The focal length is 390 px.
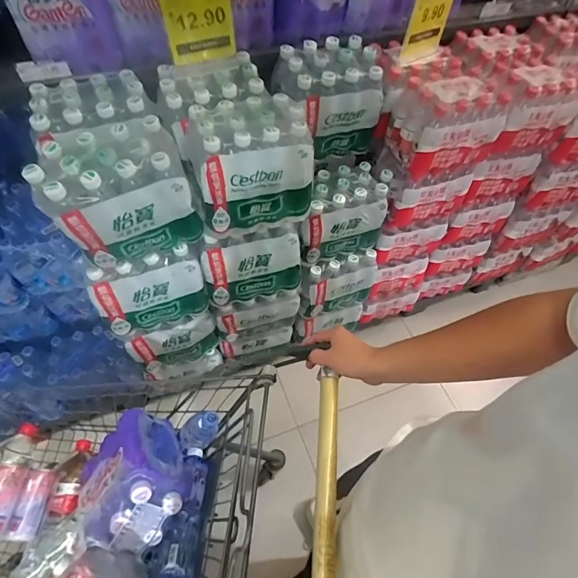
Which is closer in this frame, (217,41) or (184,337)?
(217,41)

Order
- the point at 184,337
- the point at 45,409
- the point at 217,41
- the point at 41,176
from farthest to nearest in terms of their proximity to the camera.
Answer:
the point at 45,409, the point at 184,337, the point at 217,41, the point at 41,176

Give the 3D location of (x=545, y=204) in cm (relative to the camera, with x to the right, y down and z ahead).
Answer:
(90.8, -30.0, 139.5)

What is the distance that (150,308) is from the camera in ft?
3.183

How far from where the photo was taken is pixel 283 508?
54.38 inches

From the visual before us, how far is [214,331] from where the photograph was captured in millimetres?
1197

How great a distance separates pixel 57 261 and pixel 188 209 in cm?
48.6

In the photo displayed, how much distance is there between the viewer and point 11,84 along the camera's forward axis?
3.432 ft

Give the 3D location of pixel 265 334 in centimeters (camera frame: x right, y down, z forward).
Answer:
(-8.2, 15.8, 135.5)

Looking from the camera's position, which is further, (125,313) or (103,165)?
(125,313)

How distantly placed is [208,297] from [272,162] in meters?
0.403

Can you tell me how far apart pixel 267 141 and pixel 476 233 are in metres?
0.961

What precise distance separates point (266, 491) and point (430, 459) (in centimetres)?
118.8

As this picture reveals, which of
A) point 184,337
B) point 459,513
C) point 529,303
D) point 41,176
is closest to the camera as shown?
point 459,513

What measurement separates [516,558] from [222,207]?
0.740 m

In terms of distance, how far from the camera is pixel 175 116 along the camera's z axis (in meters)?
0.878

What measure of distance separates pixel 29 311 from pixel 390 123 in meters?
1.191

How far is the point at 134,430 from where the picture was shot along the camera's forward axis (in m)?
0.768

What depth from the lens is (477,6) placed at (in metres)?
1.267

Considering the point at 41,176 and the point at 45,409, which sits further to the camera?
the point at 45,409

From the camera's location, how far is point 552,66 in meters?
1.111

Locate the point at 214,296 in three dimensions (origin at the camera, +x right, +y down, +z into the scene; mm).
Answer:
(-197, 19, 1036)

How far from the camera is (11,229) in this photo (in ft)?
3.424
